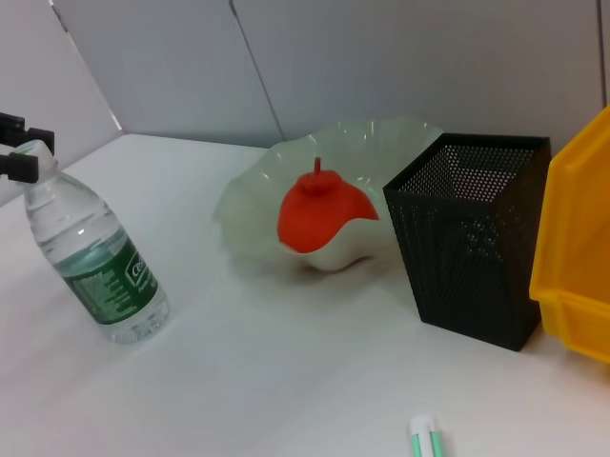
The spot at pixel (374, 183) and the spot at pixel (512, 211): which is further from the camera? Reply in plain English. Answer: Seen from the camera, of the spot at pixel (374, 183) and the spot at pixel (512, 211) the further one is the spot at pixel (374, 183).
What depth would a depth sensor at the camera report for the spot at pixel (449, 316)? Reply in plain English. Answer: The spot at pixel (449, 316) appears at a camera distance of 37.3 cm.
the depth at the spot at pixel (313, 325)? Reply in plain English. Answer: The camera's distance to the spot at pixel (313, 325) comes out to 43.2 cm.
